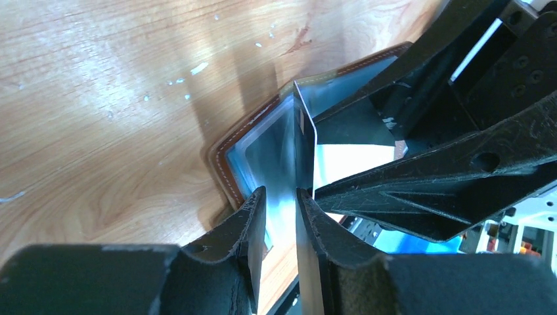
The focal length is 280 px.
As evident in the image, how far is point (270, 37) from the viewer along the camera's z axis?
151 millimetres

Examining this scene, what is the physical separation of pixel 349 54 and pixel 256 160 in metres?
0.123

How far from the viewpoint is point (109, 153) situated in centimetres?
10.5

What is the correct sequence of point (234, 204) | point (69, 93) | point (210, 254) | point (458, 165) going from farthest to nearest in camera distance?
point (234, 204), point (458, 165), point (69, 93), point (210, 254)

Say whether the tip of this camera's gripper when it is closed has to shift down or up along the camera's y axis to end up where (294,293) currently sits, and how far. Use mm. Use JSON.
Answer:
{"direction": "down", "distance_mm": 116}

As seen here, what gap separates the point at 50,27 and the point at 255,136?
9.5cm

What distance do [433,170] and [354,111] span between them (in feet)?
0.184

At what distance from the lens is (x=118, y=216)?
4.50 inches

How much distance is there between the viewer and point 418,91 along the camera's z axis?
0.505 ft

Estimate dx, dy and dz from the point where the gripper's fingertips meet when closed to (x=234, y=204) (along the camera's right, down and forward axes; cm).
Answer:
(-2.7, 0.8, 1.5)

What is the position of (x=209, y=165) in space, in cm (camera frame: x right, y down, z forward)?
(-3.7, 0.2, 14.4)

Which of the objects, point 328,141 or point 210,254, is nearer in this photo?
point 210,254

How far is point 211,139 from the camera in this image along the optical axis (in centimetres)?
14.0

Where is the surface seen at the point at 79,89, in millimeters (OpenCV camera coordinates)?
(-66, -23, 91)

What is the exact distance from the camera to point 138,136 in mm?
111

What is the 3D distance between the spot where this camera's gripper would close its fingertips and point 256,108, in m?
0.049

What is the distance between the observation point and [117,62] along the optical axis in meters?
0.098

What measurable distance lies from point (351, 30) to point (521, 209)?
337mm

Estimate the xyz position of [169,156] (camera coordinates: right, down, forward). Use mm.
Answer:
(-50, -2, 124)

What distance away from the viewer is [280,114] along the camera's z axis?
0.165 m

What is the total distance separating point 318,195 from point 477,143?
7.2 cm

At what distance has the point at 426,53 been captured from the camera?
0.458ft

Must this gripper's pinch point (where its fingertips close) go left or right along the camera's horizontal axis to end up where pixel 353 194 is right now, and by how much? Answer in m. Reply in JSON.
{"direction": "right", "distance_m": 0.035}

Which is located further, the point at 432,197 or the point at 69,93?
the point at 432,197

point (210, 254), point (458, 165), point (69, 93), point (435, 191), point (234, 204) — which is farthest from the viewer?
point (234, 204)

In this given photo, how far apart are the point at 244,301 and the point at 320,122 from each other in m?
0.116

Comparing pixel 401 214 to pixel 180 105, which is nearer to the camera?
pixel 180 105
